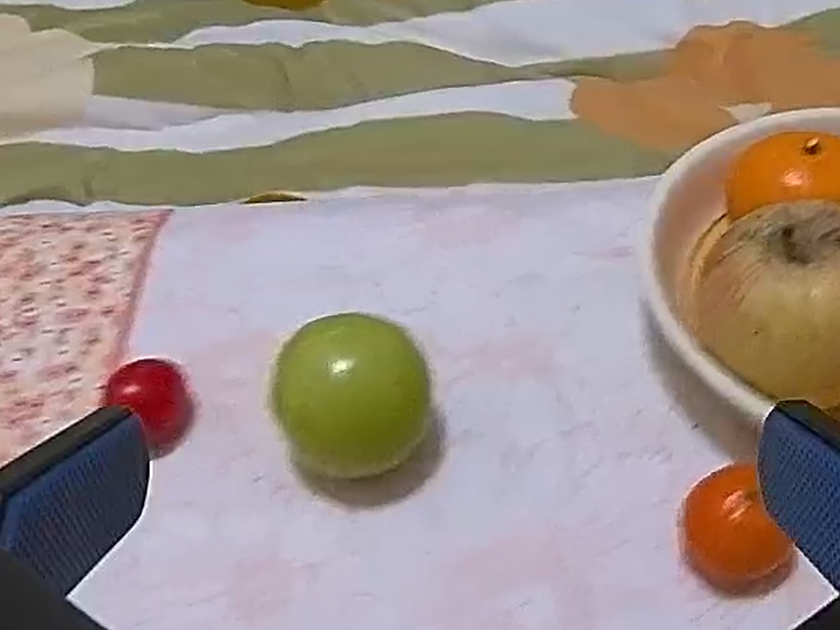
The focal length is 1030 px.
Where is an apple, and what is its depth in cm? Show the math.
Position in the image: (350, 380)
Edges: (350, 313), (350, 478)
Size in pixels = 478 - 313 = 165 px
Actual size ≈ 5.5 cm
Depth = focal length · actual size / size in pixels = 1030 · 5.5 / 165 = 34.3 cm
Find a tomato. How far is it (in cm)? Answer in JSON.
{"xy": [732, 541], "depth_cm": 28.8}
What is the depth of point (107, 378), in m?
0.391
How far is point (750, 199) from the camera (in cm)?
38.8
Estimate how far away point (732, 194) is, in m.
0.396
